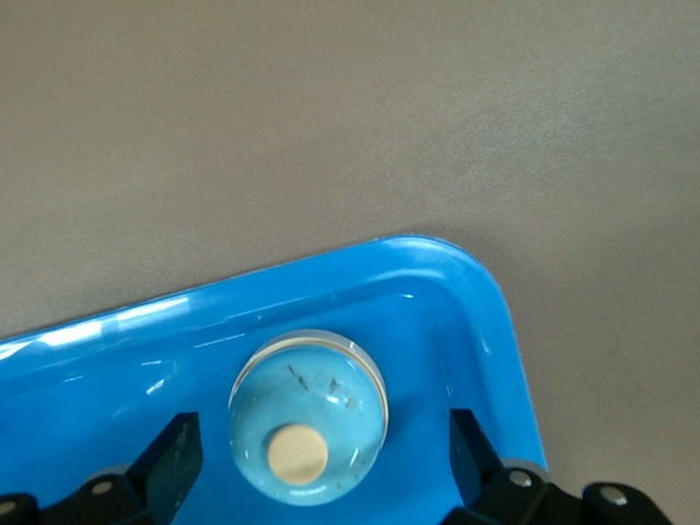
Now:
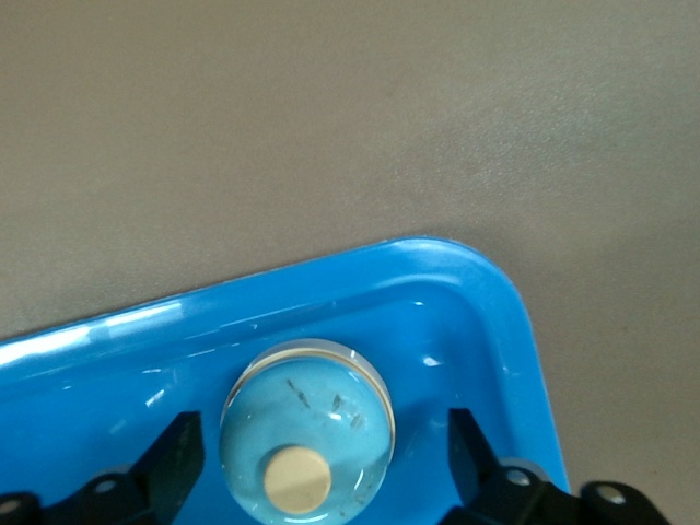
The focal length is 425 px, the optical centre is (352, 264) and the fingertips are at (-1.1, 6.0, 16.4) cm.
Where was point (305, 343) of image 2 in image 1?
[305, 333]
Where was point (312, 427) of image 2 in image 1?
[311, 408]
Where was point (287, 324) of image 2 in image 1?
[289, 315]
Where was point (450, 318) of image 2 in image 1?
[437, 310]
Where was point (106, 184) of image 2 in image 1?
[122, 188]
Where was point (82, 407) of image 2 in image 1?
[93, 395]
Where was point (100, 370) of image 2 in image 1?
[109, 360]
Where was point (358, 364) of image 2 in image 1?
[354, 353]
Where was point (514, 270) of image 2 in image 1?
[498, 265]
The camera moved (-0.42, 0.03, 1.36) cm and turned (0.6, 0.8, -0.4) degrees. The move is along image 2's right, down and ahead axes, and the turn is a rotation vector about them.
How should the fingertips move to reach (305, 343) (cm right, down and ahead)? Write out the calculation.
Same point in image 1: (305, 333)
Lens distortion: small
Without the rotation = (305, 333) rotated by (-0.6, -0.8, 0.4) degrees = (298, 337)
Disparity in x = 298 − 305 = -7 px, too small to triangulate
Depth by eye ≈ 15.7 cm
Right of the camera = (x − centre x) × depth ÷ focal length = (305 − 352) × 15.7 ÷ 425 = -1.7 cm
Down from the camera = (y − centre y) × depth ÷ focal length = (343 − 264) × 15.7 ÷ 425 = 2.9 cm
Offset = (right, down, depth) − fingertips = (-1.7, 2.9, 15.7) − (-1.1, 6.0, 16.4) = (-0.6, -3.1, -0.7) cm
Between the fingers? no
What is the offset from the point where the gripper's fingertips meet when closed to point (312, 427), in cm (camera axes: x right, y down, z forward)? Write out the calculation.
Same point in image 1: (311, 408)
Lens distortion: small
Without the rotation = (311, 408) rotated by (-0.6, -0.8, 0.4) degrees = (304, 413)
Disparity in y = 413 − 427 = -14 px
Pixels from centre = 413 − 264 = 149 px
Depth = (focal length × move down − pixels from centre × move ahead) ÷ disparity = (425 × 0.03 − 149 × 1.36) ÷ (-14) = (12.75 − 202.64) ÷ (-14) = -189.89 ÷ (-14) = 13.6 cm
Right of the camera = (x − centre x) × depth ÷ focal length = (312 − 352) × 13.6 ÷ 425 = -1.3 cm
Down from the camera = (y − centre y) × depth ÷ focal length = (427 − 264) × 13.6 ÷ 425 = 5.2 cm
Offset = (right, down, depth) − fingertips = (-1.3, 5.2, 13.6) − (-1.1, 6.0, 16.4) = (-0.2, -0.8, -2.8) cm
Between the fingers? maybe
